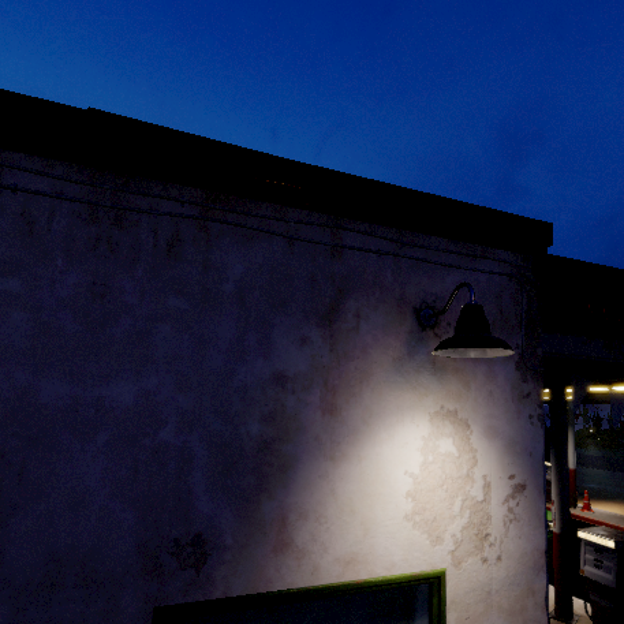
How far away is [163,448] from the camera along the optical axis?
2346 millimetres

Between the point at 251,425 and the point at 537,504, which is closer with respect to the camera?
the point at 251,425

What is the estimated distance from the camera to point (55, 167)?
8.19 ft

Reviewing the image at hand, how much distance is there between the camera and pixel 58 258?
241 cm

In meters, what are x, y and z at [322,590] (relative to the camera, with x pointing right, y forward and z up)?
(0.07, 2.38, -1.61)

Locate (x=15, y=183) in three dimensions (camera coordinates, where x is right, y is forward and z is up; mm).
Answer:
(-1446, 2426, 617)

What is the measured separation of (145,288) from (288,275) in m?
0.80

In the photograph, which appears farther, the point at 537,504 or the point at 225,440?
the point at 537,504

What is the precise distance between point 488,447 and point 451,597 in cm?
101

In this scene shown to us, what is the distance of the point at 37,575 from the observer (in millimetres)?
2089

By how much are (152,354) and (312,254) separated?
1.10 m

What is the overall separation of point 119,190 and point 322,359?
144 centimetres

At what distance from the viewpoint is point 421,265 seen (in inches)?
119

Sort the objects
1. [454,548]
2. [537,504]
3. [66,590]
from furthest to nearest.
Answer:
[537,504] → [454,548] → [66,590]

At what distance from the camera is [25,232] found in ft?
7.85

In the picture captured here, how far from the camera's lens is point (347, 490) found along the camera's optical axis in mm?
2562

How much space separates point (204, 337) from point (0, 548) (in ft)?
4.36

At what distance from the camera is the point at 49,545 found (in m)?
2.13

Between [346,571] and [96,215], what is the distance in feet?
7.98

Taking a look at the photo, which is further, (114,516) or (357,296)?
(357,296)

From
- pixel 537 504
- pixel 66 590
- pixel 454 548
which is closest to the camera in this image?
pixel 66 590

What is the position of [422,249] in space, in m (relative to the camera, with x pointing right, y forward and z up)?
(0.79, 3.05, 0.43)

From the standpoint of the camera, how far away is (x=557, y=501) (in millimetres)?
6697
